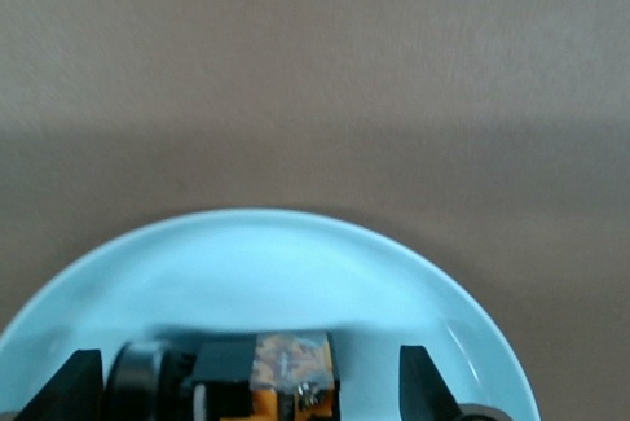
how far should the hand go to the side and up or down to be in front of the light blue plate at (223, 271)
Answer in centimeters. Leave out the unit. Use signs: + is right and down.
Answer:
-1.0, -2.8
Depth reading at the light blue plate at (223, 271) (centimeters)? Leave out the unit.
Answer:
16.3
